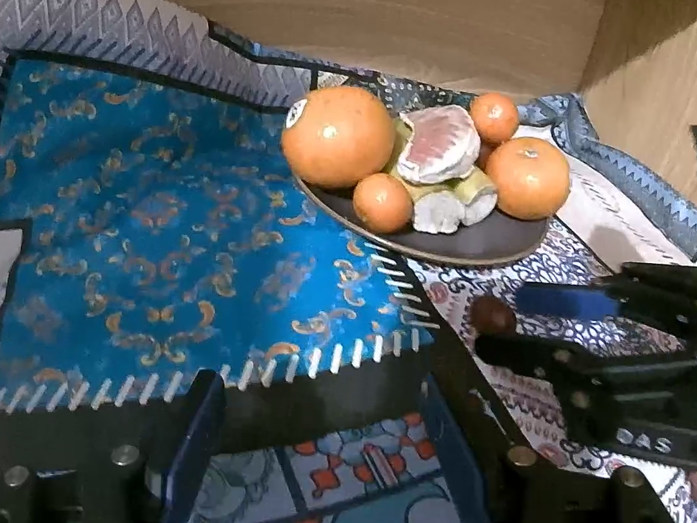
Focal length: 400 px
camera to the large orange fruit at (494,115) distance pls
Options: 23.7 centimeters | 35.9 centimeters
23.7 centimeters
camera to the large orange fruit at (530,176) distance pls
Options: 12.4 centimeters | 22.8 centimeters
22.8 centimeters
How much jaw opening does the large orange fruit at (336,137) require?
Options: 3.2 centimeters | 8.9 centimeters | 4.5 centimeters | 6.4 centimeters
6.4 centimeters
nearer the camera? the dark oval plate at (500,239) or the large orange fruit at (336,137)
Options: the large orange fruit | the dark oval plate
the large orange fruit
